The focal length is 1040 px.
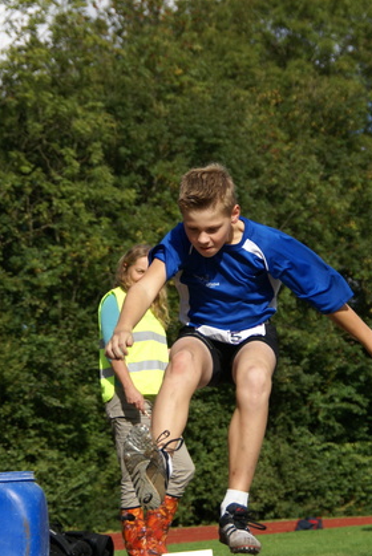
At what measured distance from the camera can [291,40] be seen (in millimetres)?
34475

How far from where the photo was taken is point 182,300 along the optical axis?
563cm

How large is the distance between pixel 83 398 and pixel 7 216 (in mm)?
4238

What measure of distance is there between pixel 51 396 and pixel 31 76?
6.26 metres

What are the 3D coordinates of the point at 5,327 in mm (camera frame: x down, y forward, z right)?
(866, 18521, -3187)

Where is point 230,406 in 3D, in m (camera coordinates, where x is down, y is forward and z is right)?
(2.56, 20.75, 0.89)

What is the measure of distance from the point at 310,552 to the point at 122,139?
1467cm

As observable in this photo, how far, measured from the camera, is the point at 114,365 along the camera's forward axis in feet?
24.1

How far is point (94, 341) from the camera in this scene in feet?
61.5

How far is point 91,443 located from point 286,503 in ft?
14.3

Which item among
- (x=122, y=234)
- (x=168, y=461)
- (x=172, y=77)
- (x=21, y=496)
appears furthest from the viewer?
(x=172, y=77)

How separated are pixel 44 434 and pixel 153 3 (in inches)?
625

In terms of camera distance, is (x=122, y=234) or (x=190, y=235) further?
(x=122, y=234)

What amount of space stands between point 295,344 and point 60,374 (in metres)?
6.36

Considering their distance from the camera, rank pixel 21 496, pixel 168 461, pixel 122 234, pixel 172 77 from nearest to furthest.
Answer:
pixel 168 461, pixel 21 496, pixel 122 234, pixel 172 77

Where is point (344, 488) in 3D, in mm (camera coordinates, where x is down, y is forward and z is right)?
(4328, 21398, 3259)

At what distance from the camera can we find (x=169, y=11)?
29343mm

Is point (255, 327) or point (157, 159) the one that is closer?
point (255, 327)

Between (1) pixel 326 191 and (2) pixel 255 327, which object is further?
(1) pixel 326 191

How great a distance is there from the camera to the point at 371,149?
29.7 metres

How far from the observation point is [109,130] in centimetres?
2241

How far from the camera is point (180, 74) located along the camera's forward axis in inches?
979

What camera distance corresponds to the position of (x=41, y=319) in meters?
20.0
